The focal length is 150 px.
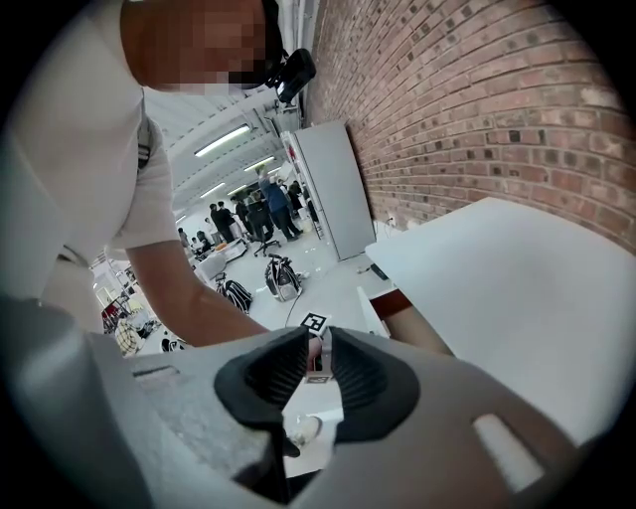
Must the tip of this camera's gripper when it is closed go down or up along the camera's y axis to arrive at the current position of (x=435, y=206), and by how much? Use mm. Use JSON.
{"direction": "up", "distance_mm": 312}

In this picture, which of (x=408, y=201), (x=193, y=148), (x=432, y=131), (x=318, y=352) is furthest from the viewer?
(x=193, y=148)

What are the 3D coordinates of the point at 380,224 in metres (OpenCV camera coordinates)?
(0.664, -0.292, 1.580)

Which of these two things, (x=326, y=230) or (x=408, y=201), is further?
(x=326, y=230)

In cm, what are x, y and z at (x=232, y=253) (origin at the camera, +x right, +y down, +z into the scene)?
(-226.5, 5.9, 359.5)

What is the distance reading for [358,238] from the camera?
1.723 meters

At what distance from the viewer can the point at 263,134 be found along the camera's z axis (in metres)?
3.543

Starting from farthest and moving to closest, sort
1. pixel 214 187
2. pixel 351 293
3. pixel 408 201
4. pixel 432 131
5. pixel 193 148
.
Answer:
pixel 214 187, pixel 193 148, pixel 351 293, pixel 408 201, pixel 432 131

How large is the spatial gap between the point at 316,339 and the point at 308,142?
157.1cm

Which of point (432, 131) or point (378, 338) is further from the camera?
point (432, 131)

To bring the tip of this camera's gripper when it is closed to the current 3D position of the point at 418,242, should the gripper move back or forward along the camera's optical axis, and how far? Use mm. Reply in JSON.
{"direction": "forward", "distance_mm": 231}

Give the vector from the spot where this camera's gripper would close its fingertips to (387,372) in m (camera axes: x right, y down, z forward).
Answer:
(0.036, 0.000, -0.054)

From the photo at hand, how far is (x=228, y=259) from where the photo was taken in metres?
3.599

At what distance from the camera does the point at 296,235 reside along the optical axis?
10.819 feet

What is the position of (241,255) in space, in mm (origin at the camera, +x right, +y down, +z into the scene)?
(-2023, 137, 3688)

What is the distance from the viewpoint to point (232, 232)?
4490 mm

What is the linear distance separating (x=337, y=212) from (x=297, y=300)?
1.006 metres

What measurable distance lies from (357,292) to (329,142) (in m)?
1.452

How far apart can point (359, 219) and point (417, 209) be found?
768 mm

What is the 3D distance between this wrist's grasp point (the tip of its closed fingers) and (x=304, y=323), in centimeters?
26.6

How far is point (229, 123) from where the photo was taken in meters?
2.262

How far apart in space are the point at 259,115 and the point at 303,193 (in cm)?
218.7

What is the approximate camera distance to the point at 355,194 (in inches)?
60.22

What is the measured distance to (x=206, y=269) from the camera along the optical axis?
285.9 cm

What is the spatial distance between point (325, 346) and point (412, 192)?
41.25 inches

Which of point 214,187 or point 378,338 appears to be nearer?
point 378,338

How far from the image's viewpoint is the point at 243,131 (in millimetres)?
2296
